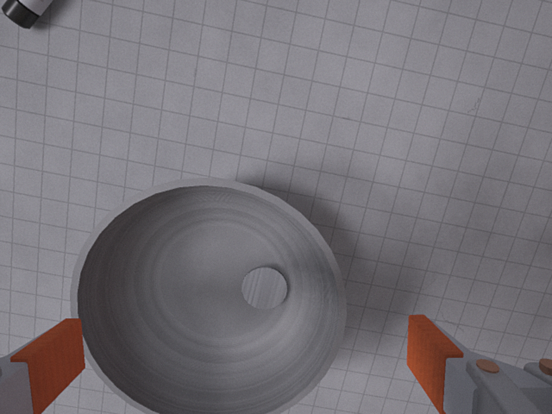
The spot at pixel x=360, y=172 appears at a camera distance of 14.9cm.
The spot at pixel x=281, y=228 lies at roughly 14.0cm from the camera.
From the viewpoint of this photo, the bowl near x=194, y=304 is 15.7cm away.
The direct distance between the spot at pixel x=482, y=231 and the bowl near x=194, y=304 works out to 15.4cm.
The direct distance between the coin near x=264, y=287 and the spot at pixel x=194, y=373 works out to 5.7cm.
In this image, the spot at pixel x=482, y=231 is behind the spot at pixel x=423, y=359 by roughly 6.6cm.
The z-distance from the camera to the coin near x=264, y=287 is 15.2cm.
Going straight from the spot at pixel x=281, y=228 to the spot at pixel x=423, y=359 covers 7.4cm.
